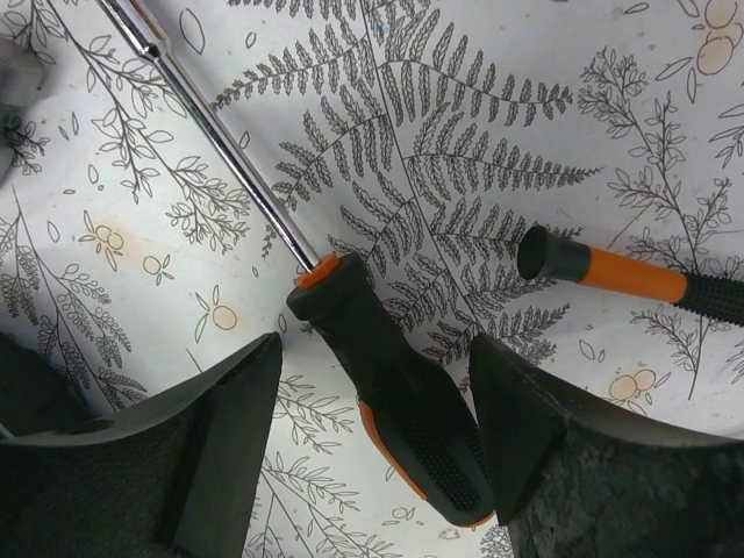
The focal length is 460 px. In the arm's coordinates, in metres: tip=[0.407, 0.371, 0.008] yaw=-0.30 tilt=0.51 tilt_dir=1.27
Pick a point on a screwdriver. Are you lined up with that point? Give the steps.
Screwdriver: at (416, 419)
Where the gripper would land: (374, 341)
Gap right in the image ≈ 0.012 m
Gap up in the image ≈ -0.011 m
Image right, in the arm's axes = (cos(yaw), sin(yaw)) = (cos(-0.30), sin(-0.30)) = (0.955, -0.296)
Image up, in the arm's axes = (-sin(yaw), cos(yaw)) = (0.296, 0.955)
Move = gap right · image right + gap up · image up = 0.012 · (0.955, -0.296) + (-0.011) · (0.296, 0.955) = (0.008, -0.014) m
Target = tip + move = (0.407, 0.371) + (0.008, -0.014) = (0.415, 0.357) m
Distance to move = √(0.008² + (-0.014)²) = 0.016 m
Lined up (within 0.02 m)? 0.016 < 0.02, so yes
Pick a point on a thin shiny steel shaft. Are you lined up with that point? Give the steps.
Thin shiny steel shaft: at (151, 31)
Where the gripper would land: (374, 341)
Gap right in the image ≈ -0.056 m
Gap up in the image ≈ 0.089 m
Image right, in the arm's axes = (cos(yaw), sin(yaw)) = (cos(-0.30), sin(-0.30)) = (0.955, -0.296)
Image up, in the arm's axes = (-sin(yaw), cos(yaw)) = (0.296, 0.955)
Move = gap right · image right + gap up · image up = -0.056 · (0.955, -0.296) + 0.089 · (0.296, 0.955) = (-0.027, 0.102) m
Target = tip + move = (0.407, 0.371) + (-0.027, 0.102) = (0.380, 0.473) m
Distance to move = √((-0.027)² + 0.102²) = 0.106 m
Lined up (within 0.02 m)? 0.106 ≥ 0.02, so no
